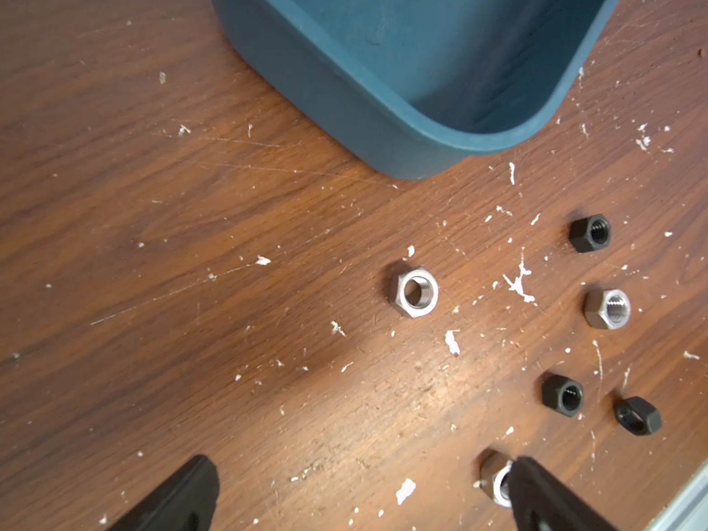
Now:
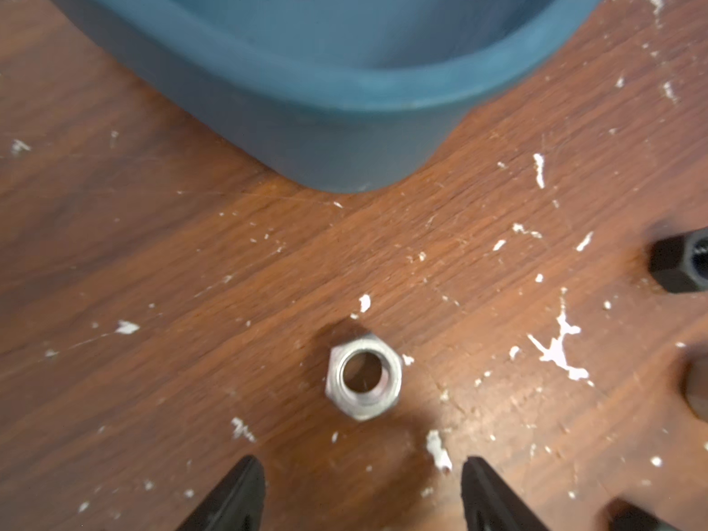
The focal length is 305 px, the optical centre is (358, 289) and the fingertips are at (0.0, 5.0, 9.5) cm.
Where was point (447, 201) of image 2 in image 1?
[459, 189]
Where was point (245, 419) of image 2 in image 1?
[339, 322]
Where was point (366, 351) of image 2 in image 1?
[417, 278]
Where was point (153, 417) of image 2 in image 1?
[281, 320]
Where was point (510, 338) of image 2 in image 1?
[493, 276]
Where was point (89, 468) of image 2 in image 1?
[240, 352]
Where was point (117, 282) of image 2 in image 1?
[255, 230]
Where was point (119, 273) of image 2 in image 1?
[256, 224]
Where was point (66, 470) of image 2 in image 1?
[225, 354]
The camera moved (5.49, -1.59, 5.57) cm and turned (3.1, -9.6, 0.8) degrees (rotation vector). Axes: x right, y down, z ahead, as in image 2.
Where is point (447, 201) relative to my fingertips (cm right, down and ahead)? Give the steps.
Same point in image 1: (459, 189)
Lens distortion: small
With the camera's turn undone = (459, 189) rotated by (-3.1, 9.6, -0.8) degrees = (516, 199)
Parallax in x = 516 − 447 = 69 px
Pixels from centre = 516 − 358 = 158 px
Depth = (focal length × move right − pixels from centre × move ahead) ÷ parallax = (305 × 5.49 − 158 × 5.57) ÷ 69 = (1674.45 − 880.06) ÷ 69 = 794.39 ÷ 69 = 11.5 cm
Right of the camera ≈ 3.3 cm
Down from the camera ≈ -3.1 cm
Offset = (right, down, depth) − fingertips = (3.3, -3.1, 11.5) − (0.0, 5.0, 9.5) = (3.3, -8.1, 2.0) cm
Between the fingers? no
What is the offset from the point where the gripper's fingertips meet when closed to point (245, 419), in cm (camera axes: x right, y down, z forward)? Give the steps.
Same point in image 1: (339, 322)
Lens distortion: small
With the camera's turn undone = (339, 322) rotated by (-3.1, 9.6, -0.8) degrees = (391, 339)
Parallax in x = 391 − 245 = 146 px
Pixels from centre = 391 − 358 = 33 px
Depth = (focal length × move right − pixels from centre × move ahead) ÷ parallax = (305 × 5.49 − 33 × 5.57) ÷ 146 = (1674.45 − 183.81) ÷ 146 = 1490.64 ÷ 146 = 10.2 cm
Right of the camera ≈ -3.8 cm
Down from the camera ≈ 4.0 cm
Offset = (right, down, depth) − fingertips = (-3.8, 4.0, 10.2) − (0.0, 5.0, 9.5) = (-3.8, -1.0, 0.7) cm
Between the fingers? maybe
